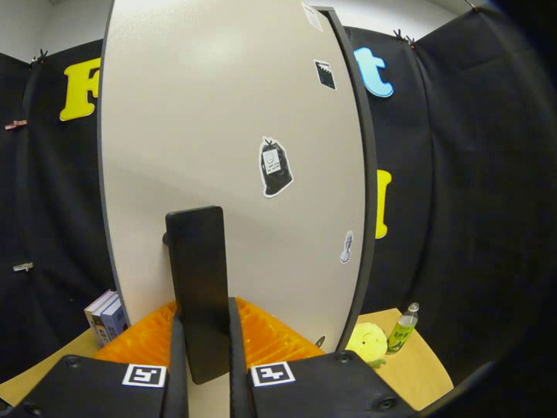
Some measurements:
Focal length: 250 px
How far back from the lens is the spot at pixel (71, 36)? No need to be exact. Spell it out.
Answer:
fifty-nine centimetres
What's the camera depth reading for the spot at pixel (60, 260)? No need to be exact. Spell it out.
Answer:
sixty-seven centimetres
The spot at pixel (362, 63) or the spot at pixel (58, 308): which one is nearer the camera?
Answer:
the spot at pixel (58, 308)
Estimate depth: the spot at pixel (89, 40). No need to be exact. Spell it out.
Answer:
sixty-three centimetres
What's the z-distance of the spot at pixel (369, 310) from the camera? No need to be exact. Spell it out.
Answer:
one hundred eleven centimetres
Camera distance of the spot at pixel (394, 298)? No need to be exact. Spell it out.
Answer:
one hundred thirteen centimetres
